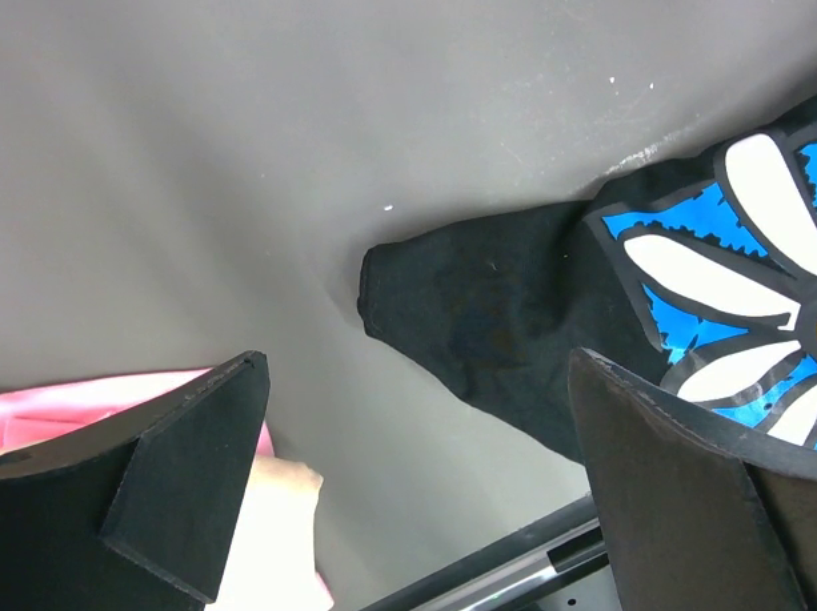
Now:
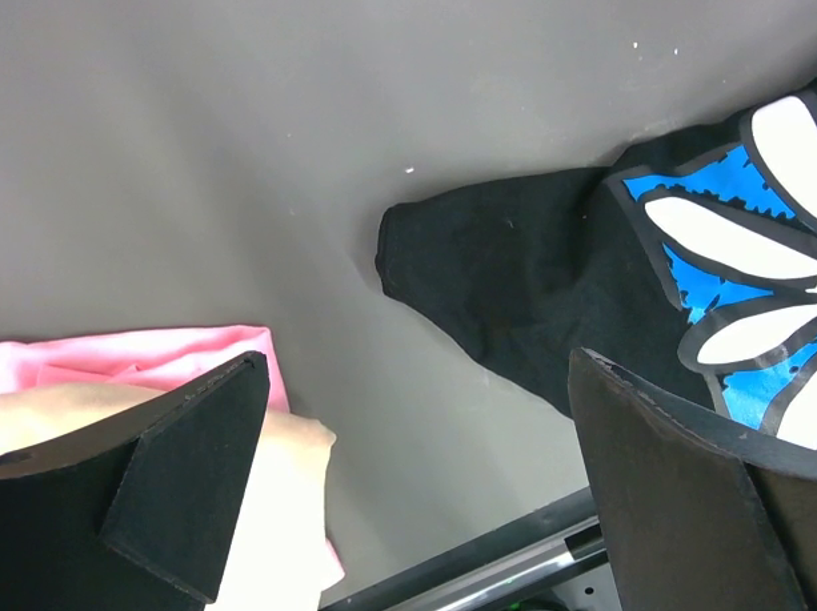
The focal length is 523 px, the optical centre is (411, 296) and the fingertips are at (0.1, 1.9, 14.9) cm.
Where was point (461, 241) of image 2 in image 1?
[443, 283]
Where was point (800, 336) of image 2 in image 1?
[774, 373]
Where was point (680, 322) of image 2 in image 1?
[660, 363]
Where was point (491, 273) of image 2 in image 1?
[475, 316]
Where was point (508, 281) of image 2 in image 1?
[492, 324]
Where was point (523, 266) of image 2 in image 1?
[506, 309]
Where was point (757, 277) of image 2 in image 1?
[733, 315]
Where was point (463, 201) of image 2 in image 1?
[444, 241]
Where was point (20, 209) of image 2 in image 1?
out of view
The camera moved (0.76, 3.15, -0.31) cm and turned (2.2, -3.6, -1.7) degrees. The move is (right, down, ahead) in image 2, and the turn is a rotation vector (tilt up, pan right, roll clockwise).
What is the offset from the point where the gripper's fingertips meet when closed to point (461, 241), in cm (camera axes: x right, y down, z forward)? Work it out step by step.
Match in image 1: (443, 283)
Lens distortion: small
Corrected for the turn = (443, 283) rotated by (-2.2, 3.6, 1.7) degrees = (476, 305)
Parallax in y = 305 - 241 = 64 px
Pixels from centre = 305 - 296 = 9 px
Depth = (focal length × move down - pixels from centre × move ahead) / parallax = (523 × 3.15 - 9 × (-0.31)) / 64 = (1647.45 - (-2.79)) / 64 = 1650.24 / 64 = 25.8 cm
Right of the camera = (x - centre x) × depth / focal length = (461 - 411) × 25.8 / 523 = 2.5 cm
Down from the camera = (y - centre y) × depth / focal length = (241 - 296) × 25.8 / 523 = -2.7 cm
Offset = (right, down, depth) - fingertips = (2.5, -2.7, 25.8) - (0.1, 1.9, 14.9) = (2.4, -4.6, 10.9) cm
Would closing now pinch that exact spot? no
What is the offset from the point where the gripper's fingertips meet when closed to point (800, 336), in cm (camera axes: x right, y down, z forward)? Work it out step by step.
Match in image 1: (774, 373)
Lens distortion: small
Corrected for the turn = (774, 373) rotated by (-2.2, 3.6, 1.7) degrees = (825, 410)
Parallax in y = 410 - 336 = 74 px
Pixels from centre = 410 - 296 = 114 px
Depth = (focal length × move down - pixels from centre × move ahead) / parallax = (523 × 3.15 - 114 × (-0.31)) / 74 = (1647.45 - (-35.34)) / 74 = 1682.79 / 74 = 22.7 cm
Right of the camera ≈ 17.1 cm
Down from the camera ≈ 1.8 cm
Offset = (right, down, depth) - fingertips = (17.1, 1.8, 22.7) - (0.1, 1.9, 14.9) = (17.0, -0.1, 7.8) cm
Would closing now pinch that exact spot? no
